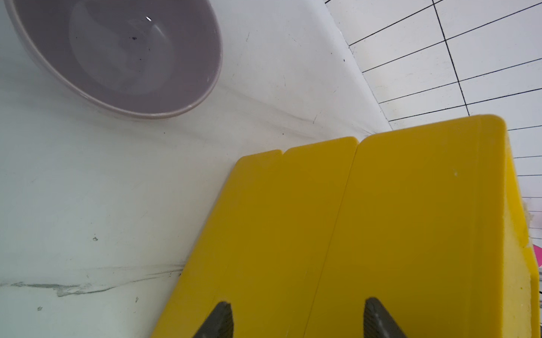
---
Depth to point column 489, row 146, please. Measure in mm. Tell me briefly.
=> Somewhere near 104 mm.
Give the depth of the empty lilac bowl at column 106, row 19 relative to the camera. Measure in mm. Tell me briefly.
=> Roughly 200 mm from the viewpoint.
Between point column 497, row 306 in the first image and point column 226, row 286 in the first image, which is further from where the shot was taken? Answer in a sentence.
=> I think point column 226, row 286 in the first image.
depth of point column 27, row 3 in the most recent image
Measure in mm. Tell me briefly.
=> Estimated at 143 mm.
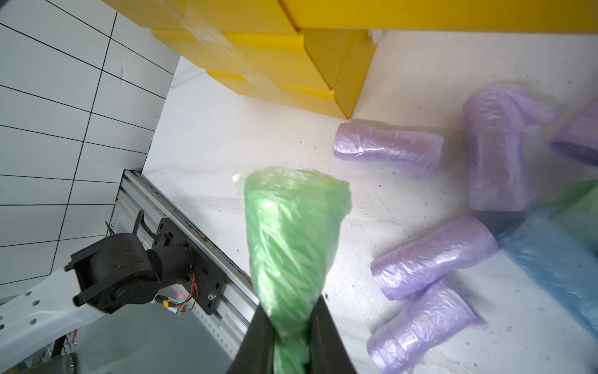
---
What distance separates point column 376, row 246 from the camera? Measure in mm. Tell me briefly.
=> 244 mm, roughly.
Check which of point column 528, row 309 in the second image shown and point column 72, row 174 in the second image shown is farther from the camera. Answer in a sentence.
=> Point column 72, row 174 in the second image shown is farther.
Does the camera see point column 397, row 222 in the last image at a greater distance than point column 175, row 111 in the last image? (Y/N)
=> N
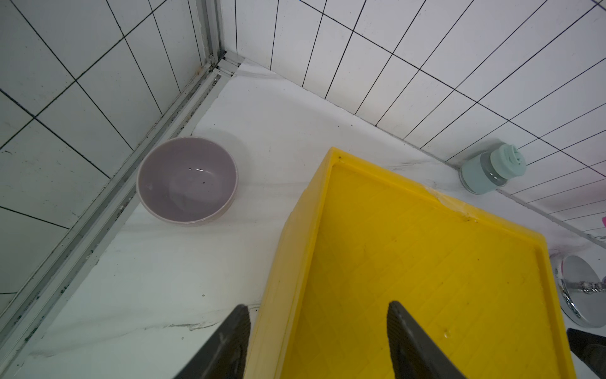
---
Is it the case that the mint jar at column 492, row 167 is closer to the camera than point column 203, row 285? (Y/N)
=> N
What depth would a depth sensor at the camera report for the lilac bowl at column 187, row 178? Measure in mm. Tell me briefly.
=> Somewhere near 316 mm.
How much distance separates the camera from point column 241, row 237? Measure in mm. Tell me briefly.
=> Estimated at 320 mm.
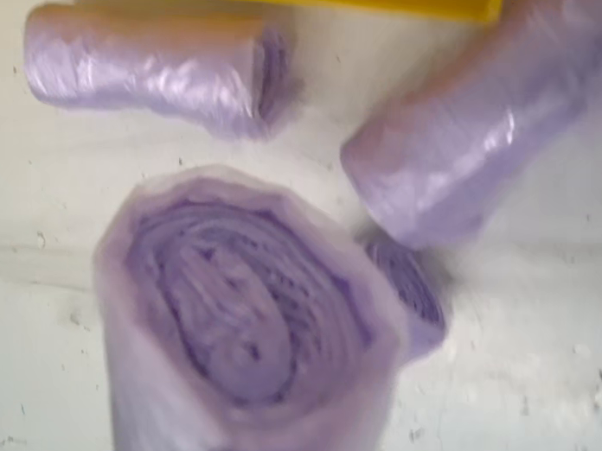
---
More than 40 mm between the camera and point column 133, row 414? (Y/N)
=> Y
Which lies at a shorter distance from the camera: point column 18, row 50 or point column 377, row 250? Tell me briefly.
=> Closer: point column 377, row 250
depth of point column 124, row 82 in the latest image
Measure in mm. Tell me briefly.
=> Around 196 mm.
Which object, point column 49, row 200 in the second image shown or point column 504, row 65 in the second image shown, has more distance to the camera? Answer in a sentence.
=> That would be point column 49, row 200 in the second image shown.
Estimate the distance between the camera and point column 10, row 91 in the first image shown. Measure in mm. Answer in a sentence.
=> The depth is 177 mm.
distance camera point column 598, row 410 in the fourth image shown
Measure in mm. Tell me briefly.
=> 203 mm or so.
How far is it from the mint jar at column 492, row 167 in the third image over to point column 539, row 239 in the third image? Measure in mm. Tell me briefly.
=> About 336 mm apart.
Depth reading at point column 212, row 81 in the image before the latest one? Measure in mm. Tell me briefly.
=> About 410 mm.
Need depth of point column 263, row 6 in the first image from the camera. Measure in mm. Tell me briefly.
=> Maybe 311 mm.
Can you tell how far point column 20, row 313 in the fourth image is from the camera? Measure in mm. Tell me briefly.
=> Close to 290 mm.
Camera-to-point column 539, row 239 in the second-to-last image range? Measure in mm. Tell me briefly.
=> Looks like 178 mm.
